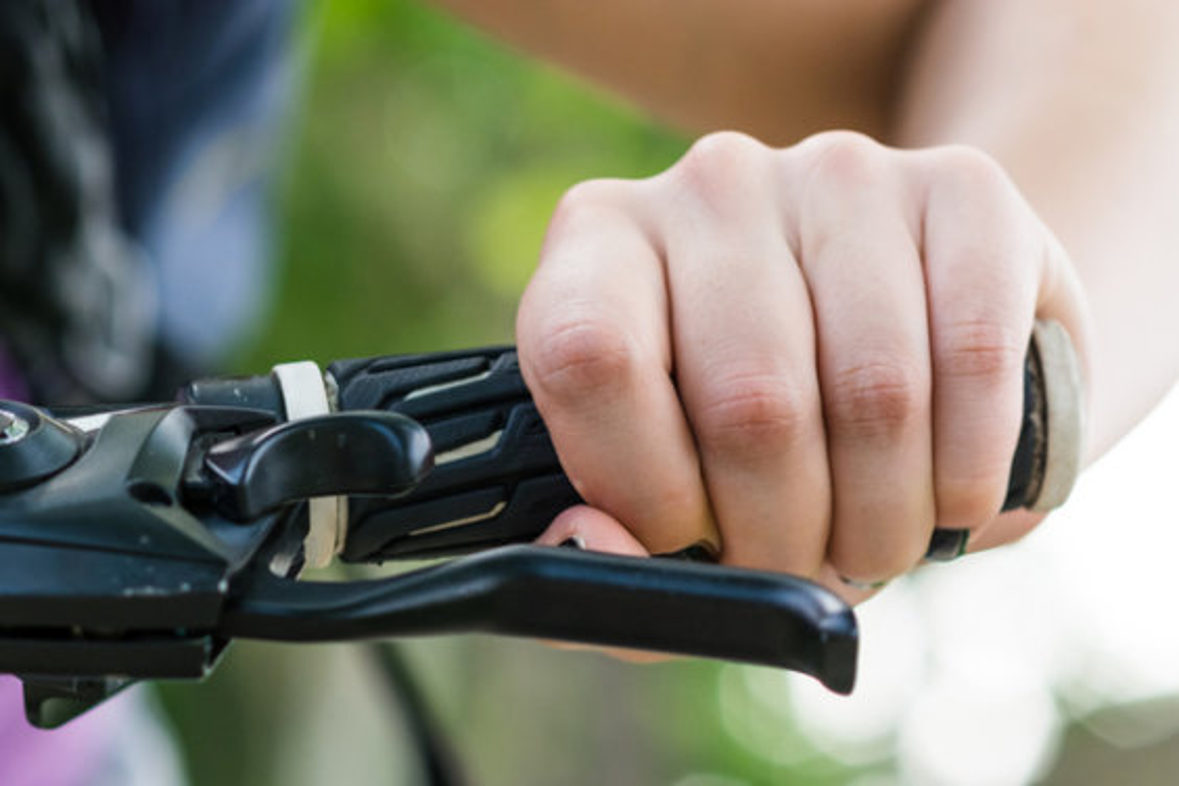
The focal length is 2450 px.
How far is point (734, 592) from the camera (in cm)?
32.6
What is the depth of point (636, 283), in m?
0.388
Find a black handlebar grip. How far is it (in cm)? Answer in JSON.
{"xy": [534, 486], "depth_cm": 39.9}
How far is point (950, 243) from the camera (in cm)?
38.7
